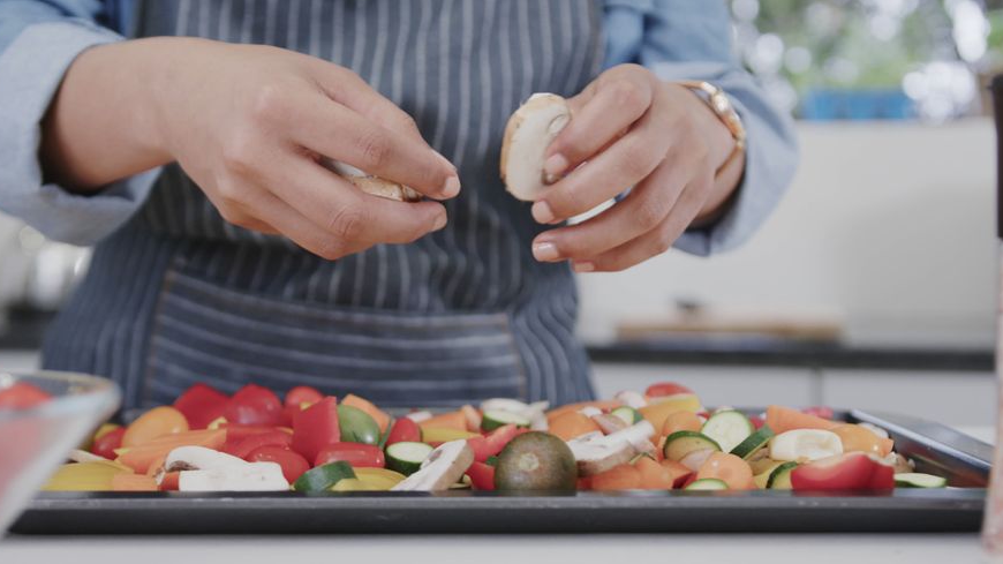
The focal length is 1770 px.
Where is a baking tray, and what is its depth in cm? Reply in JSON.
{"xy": [549, 508], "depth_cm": 75.0}
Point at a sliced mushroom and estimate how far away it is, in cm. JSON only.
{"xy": [236, 479], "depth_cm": 78.6}
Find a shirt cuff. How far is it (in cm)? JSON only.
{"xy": [22, 137], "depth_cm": 98.7}
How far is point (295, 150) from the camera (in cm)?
81.6
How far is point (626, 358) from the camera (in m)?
1.599
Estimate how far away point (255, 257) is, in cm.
113.6
